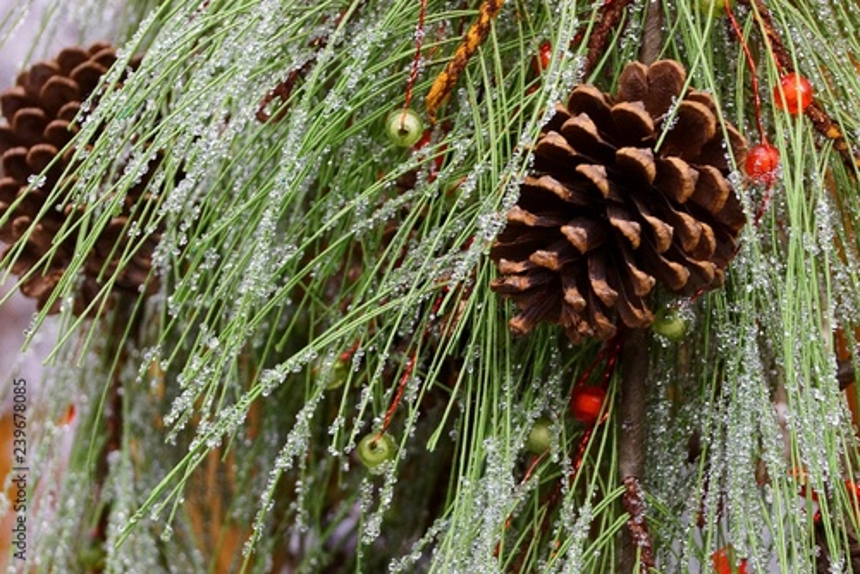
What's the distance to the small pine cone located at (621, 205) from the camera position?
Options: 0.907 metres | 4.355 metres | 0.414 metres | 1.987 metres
0.414 metres
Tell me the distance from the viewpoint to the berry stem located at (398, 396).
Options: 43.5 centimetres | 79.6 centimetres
43.5 centimetres
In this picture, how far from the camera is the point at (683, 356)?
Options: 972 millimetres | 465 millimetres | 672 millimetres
465 millimetres
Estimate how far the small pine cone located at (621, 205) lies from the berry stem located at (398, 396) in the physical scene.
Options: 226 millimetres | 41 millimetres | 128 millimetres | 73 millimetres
73 millimetres
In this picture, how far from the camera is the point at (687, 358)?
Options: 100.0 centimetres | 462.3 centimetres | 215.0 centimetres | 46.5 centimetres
46.5 centimetres
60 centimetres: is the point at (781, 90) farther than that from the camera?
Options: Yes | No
No
